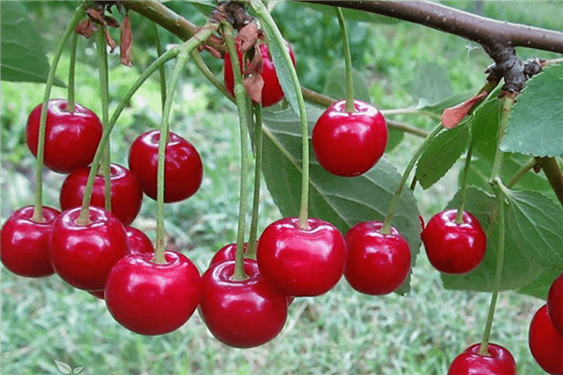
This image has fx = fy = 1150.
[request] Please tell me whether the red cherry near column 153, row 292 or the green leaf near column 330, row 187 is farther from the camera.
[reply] the green leaf
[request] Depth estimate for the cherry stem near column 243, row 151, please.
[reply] around 23.9 cm
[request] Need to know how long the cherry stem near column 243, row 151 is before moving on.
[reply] around 5.6 cm
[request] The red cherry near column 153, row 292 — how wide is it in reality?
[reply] around 2.0 cm
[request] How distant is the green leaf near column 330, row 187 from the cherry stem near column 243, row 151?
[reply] around 8.0 cm
